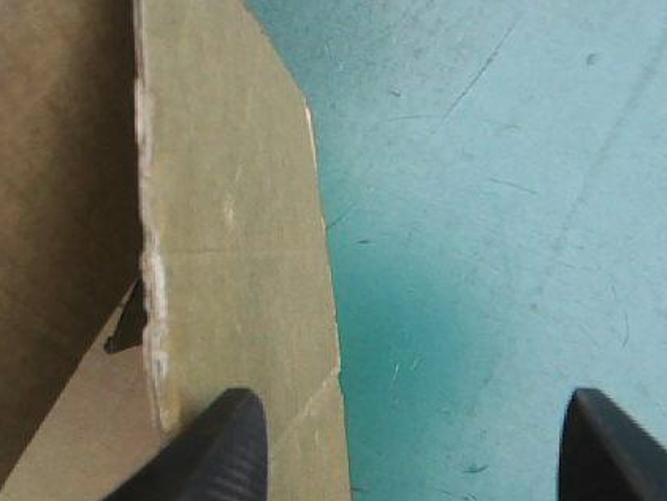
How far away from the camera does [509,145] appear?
11.11 inches

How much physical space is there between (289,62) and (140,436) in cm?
14.5

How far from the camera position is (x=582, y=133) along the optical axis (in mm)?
280

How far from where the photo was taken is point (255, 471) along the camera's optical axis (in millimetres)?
116

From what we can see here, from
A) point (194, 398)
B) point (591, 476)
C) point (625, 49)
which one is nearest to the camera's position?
point (591, 476)

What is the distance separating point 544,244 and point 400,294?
0.183 feet

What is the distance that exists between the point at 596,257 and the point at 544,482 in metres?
0.084

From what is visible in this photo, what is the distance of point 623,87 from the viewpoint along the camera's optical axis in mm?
279

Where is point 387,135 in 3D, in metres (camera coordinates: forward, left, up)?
(0.285, -0.020, 0.042)

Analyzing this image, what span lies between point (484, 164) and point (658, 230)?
6.8 centimetres

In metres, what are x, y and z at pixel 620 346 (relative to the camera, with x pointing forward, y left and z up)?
(0.280, -0.105, -0.035)

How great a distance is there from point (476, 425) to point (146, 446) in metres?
0.119

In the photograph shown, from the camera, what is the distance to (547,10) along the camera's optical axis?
281mm

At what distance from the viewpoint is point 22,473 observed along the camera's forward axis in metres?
0.293

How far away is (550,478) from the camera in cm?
28.2

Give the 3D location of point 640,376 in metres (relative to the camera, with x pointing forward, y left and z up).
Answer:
(0.279, -0.112, -0.046)

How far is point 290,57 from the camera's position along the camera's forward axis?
11.33 inches

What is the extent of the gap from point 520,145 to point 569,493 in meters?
0.189

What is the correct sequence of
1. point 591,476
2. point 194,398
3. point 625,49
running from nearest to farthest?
point 591,476, point 194,398, point 625,49

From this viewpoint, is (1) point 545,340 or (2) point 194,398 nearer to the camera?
(2) point 194,398

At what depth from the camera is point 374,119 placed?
28.6 cm

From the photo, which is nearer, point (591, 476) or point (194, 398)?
point (591, 476)
